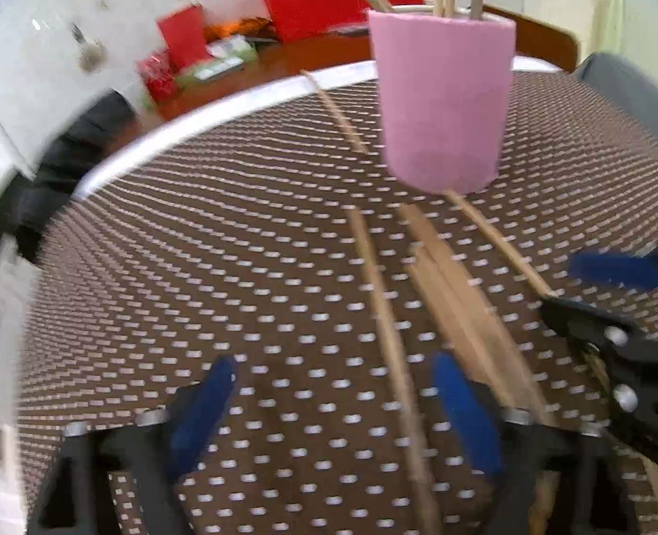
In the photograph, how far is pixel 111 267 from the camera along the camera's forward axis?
19.2 cm

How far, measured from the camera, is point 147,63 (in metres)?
0.405

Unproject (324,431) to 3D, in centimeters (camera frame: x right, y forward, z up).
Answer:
(-0.2, 10.9, -6.8)

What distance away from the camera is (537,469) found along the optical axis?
4.3cm

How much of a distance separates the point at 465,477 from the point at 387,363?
62mm

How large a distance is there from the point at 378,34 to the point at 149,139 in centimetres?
36.3

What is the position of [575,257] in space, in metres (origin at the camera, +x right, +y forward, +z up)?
(0.140, 0.123, 0.008)

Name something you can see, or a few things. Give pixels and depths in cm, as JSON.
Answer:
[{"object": "outer chopstick", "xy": [497, 242], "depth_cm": 14.2}, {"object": "tabletop", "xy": [188, 271], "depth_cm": 17.2}, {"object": "lone chopstick", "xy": [388, 337], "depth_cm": 12.7}, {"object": "pink cup", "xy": [445, 104], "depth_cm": 12.1}]

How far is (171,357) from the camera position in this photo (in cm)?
14.0

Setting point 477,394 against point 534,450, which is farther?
point 477,394

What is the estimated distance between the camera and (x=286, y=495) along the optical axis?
95mm

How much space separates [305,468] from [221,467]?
0.132 ft

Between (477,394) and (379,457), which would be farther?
(379,457)

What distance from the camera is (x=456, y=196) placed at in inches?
6.47

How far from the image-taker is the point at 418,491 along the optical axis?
0.087 meters

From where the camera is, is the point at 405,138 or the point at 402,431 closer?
the point at 402,431

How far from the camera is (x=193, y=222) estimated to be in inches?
7.78

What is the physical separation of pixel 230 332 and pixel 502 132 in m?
0.190
